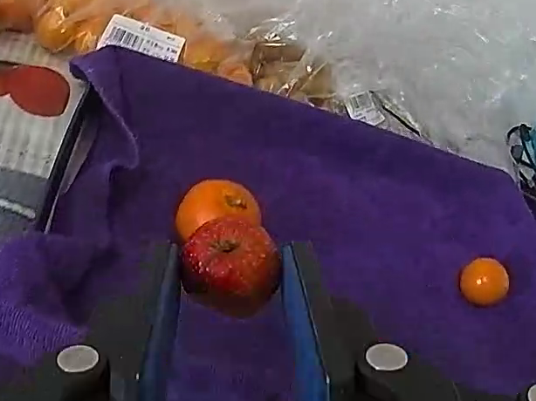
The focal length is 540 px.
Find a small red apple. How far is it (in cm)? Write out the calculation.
Position in the image: (230, 263)
Endpoints: (210, 305), (252, 222)
Apparent span = sqrt((252 - 210)^2 + (305 - 222)^2) = 93 px
Actual span ≈ 2.1 cm
Distance = focal length * actual span / apparent span = 540 * 2.1 / 93 = 12.2 cm
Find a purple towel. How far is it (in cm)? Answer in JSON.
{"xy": [395, 213], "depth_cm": 35.9}
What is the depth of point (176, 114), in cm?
33.9
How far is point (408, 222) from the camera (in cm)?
35.8
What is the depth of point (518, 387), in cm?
26.1
